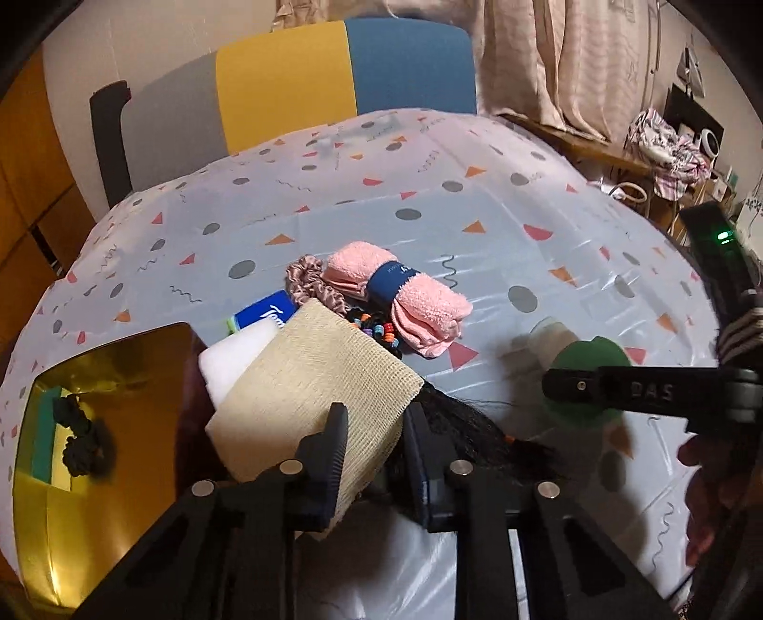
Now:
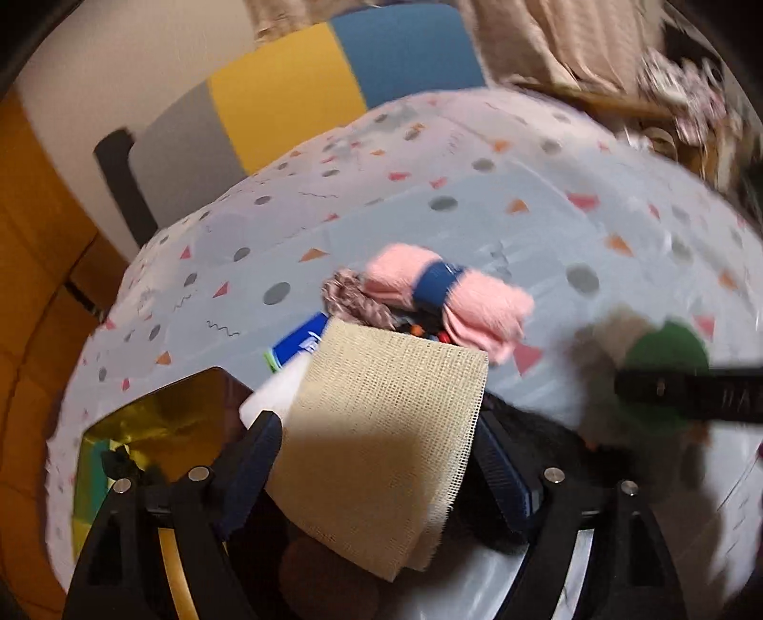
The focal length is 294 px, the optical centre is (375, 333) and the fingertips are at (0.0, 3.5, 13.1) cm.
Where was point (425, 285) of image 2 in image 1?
[379, 281]
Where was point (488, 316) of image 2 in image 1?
[431, 314]
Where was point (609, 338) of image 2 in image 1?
[541, 347]
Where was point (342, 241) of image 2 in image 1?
[310, 231]
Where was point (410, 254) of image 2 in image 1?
[371, 253]
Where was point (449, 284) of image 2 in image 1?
[402, 283]
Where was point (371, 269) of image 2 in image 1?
[334, 259]
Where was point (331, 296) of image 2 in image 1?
[294, 277]
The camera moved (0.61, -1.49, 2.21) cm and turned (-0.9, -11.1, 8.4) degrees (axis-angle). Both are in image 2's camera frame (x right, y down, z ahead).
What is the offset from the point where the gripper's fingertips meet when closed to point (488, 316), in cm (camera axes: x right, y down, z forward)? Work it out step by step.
Match in image 1: (431, 314)
Lens distortion: small
Without the rotation = (431, 314) rotated by (0.9, 11.1, -8.4) degrees = (489, 295)
Shift in y = 295 - 316 = -21 px
Pixels from centre = 295 - 333 = -38 px
Depth = (focal length * move down - pixels from centre * move ahead) / shift = (294 * (-1.49) - (-38) * 2.21) / (-21) = (-438.06 - (-83.98)) / (-21) = -354.08 / (-21) = 16.9 cm
Right of the camera: about 6.9 cm
Down from the camera: about -1.0 cm
From the fingertips = (right, down, depth) - fingertips = (6.9, -1.0, 16.9) - (0.0, 3.5, 13.1) = (6.9, -4.5, 3.8) cm
Would the fingertips close on that exact spot? no
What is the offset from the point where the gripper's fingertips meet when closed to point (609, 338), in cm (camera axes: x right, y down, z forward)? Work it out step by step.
Match in image 1: (541, 347)
Lens distortion: too large to triangulate
Depth: about 15.9 cm
Right of the camera: about 16.5 cm
Down from the camera: about 0.3 cm
From the fingertips = (right, down, depth) - fingertips = (16.5, 0.3, 15.9) - (0.0, 3.5, 13.1) = (16.5, -3.2, 2.8) cm
Would the fingertips close on that exact spot? no
